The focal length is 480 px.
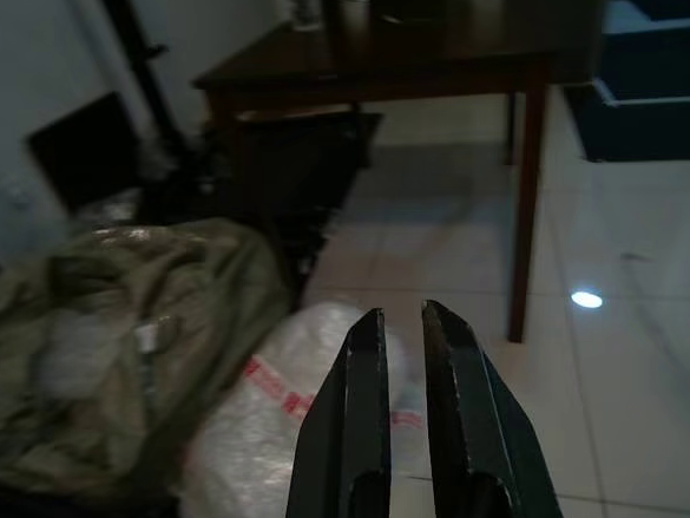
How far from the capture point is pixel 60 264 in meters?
0.876

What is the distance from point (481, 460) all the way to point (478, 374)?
17 mm

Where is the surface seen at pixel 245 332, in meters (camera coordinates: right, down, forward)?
(-0.183, 0.135, 0.904)

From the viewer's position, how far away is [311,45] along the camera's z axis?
103.3cm

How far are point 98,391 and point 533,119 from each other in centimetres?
80.8

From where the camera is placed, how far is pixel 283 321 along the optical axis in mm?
953

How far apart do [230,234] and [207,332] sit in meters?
0.263

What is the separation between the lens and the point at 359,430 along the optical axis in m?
0.074

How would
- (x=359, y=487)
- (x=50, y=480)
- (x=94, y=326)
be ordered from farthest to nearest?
(x=94, y=326) > (x=50, y=480) > (x=359, y=487)

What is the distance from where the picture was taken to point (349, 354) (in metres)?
0.089

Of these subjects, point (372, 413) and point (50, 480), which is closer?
point (372, 413)

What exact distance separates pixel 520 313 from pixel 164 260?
0.760m

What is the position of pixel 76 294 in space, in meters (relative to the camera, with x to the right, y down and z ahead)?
(-0.489, 0.064, 0.895)

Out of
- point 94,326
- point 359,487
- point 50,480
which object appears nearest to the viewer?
point 359,487

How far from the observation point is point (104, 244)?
96.7cm

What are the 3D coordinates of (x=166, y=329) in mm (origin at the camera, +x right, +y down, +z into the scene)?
(-280, 111, 771)

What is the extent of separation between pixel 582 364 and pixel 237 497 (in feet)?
2.525

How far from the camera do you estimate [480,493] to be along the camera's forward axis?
6.8 cm

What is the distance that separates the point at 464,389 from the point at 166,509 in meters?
0.930

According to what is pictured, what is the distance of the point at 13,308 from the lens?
0.827m

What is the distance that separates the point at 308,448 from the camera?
77 mm

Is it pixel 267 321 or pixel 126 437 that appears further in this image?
pixel 267 321
